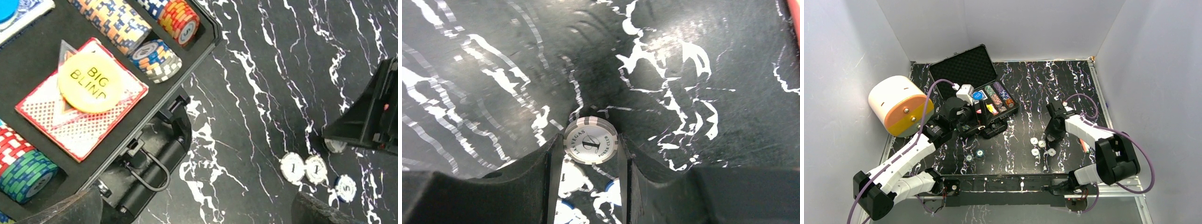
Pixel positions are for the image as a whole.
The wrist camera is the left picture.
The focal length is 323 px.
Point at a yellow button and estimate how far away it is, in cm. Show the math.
Pixel: (89, 83)
Edges: (68, 57), (115, 105)
Apparent size = sqrt((115 - 68)^2 + (105 - 57)^2) = 67 px
True size ≈ 5.1 cm
Depth = focal length * true size / apparent size = 323 * 5.1 / 67 = 24.6 cm
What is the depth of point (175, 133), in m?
0.340
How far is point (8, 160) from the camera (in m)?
0.232
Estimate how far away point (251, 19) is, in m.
0.436
